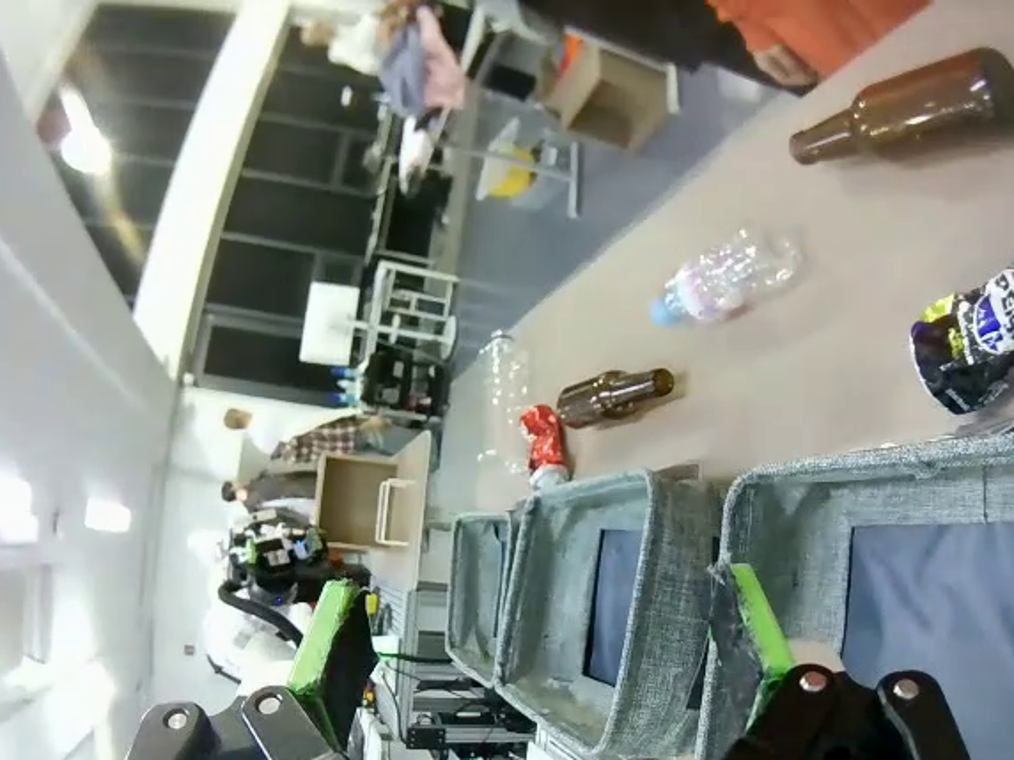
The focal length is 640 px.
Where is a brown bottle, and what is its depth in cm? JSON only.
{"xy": [612, 394], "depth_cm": 65.8}
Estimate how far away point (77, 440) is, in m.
3.133
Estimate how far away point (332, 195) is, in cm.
462.6
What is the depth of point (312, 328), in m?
4.616
